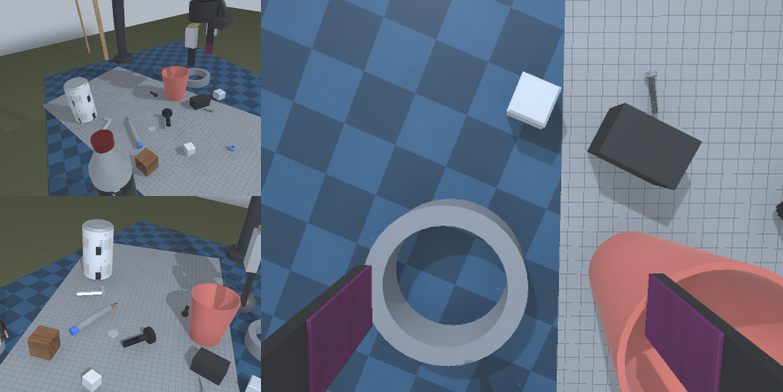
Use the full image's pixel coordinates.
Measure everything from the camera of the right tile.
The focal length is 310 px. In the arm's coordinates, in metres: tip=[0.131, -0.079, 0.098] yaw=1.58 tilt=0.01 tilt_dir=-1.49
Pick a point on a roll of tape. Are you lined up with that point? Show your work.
Roll of tape: at (429, 333)
Where the gripper would land: (506, 235)
Offset right in the image ≈ -0.048 m
Offset up in the image ≈ -0.070 m
Image right, in the arm's axes = (cos(yaw), sin(yaw)) = (cos(1.58), sin(1.58)) = (-0.009, 1.000)
Image up, in the arm's axes = (-sin(yaw), cos(yaw)) = (-1.000, -0.009)
Move = offset right · image right + offset up · image up = -0.048 · (-0.009, 1.000) + (-0.070) · (-1.000, -0.009) = (0.070, -0.047) m
New position = tip + move = (0.131, -0.079) + (0.070, -0.047) = (0.201, -0.126) m
Length of the move = √(0.070² + (-0.047)²) = 0.084 m
Lined up (within 0.02 m)? 0.084 ≥ 0.02, so no
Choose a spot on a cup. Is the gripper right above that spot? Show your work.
Cup: at (722, 292)
Where the gripper would land: (506, 235)
Offset right in the image ≈ 0.114 m
Offset up in the image ≈ -0.021 m
Image right, in the arm's axes = (cos(yaw), sin(yaw)) = (cos(1.58), sin(1.58)) = (-0.009, 1.000)
Image up, in the arm's axes = (-sin(yaw), cos(yaw)) = (-1.000, -0.009)
Move = offset right · image right + offset up · image up = 0.114 · (-0.009, 1.000) + (-0.021) · (-1.000, -0.009) = (0.020, 0.114) m
New position = tip + move = (0.131, -0.079) + (0.020, 0.114) = (0.151, 0.035) m
Length of the move = √(0.020² + 0.114²) = 0.116 m
Lined up (within 0.02 m)? 0.116 ≥ 0.02, so no
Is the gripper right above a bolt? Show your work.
Bolt: at (653, 90)
Where the gripper would land: (506, 235)
Offset right in the image ≈ 0.089 m
Offset up in the image ≈ 0.088 m
Image right, in the arm's axes = (cos(yaw), sin(yaw)) = (cos(1.58), sin(1.58)) = (-0.009, 1.000)
Image up, in the arm's axes = (-sin(yaw), cos(yaw)) = (-1.000, -0.009)
Move = offset right · image right + offset up · image up = 0.089 · (-0.009, 1.000) + 0.088 · (-1.000, -0.009) = (-0.089, 0.088) m
New position = tip + move = (0.131, -0.079) + (-0.089, 0.088) = (0.042, 0.009) m
Length of the move = √((-0.089)² + 0.088²) = 0.125 m
Lined up (within 0.02 m)? 0.125 ≥ 0.02, so no
